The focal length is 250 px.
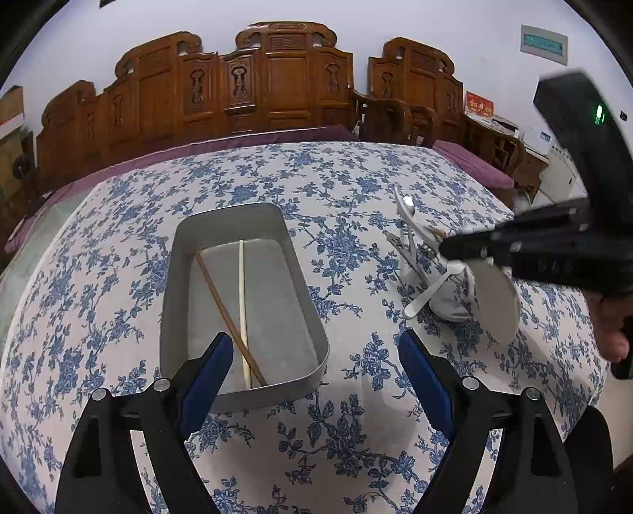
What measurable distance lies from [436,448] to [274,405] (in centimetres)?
14.1

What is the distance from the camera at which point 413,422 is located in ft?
0.513

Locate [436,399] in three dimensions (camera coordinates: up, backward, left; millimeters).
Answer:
(-51, -69, -44)

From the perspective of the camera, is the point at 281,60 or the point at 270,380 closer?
the point at 270,380

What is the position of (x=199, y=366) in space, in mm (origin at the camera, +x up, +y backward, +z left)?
(-43, -83, 47)

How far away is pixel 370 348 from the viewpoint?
21.0cm

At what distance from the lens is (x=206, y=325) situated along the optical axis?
215mm

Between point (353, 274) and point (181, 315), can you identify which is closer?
point (181, 315)

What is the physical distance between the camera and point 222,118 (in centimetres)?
102.8

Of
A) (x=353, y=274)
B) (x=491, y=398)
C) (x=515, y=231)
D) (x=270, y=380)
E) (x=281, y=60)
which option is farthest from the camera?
(x=281, y=60)

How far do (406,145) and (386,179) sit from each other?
338mm

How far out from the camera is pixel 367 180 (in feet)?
1.507

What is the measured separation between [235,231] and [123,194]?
0.384m

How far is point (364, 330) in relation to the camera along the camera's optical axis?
0.733 feet

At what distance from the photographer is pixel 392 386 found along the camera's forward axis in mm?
182

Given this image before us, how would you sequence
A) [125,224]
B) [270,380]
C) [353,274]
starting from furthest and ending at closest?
1. [125,224]
2. [353,274]
3. [270,380]

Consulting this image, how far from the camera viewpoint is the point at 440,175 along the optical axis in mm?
533

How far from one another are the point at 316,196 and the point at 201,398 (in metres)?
0.365

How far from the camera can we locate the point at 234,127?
1.065m

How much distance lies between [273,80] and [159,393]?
1.341 m

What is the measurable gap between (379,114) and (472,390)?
1038 mm

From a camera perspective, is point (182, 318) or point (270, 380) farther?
point (182, 318)

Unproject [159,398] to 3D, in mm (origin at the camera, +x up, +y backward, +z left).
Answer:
(-47, -60, 54)
